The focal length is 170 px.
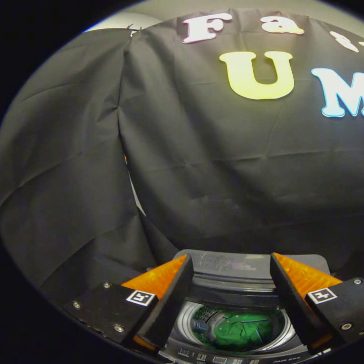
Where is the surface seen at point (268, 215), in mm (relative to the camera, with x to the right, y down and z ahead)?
(383, 177, 662)

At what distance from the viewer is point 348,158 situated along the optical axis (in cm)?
42.9

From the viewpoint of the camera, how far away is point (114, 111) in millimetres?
617

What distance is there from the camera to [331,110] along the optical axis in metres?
0.41

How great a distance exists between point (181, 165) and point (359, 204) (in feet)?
2.89

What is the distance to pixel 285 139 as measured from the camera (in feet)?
1.78

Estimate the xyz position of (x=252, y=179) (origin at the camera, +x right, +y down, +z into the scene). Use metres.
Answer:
(0.283, -0.015, 0.627)

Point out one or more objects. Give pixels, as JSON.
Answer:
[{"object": "washing machine", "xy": [237, 283]}]

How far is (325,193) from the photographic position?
522 mm

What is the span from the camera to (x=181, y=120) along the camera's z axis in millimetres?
626

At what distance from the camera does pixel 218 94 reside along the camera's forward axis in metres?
0.57

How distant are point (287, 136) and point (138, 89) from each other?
2.226 feet

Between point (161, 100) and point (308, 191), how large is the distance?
0.77 m

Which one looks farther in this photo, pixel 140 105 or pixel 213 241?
pixel 213 241

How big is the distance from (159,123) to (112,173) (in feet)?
0.96

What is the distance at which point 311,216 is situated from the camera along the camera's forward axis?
57.9cm

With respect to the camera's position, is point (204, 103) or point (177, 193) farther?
point (177, 193)
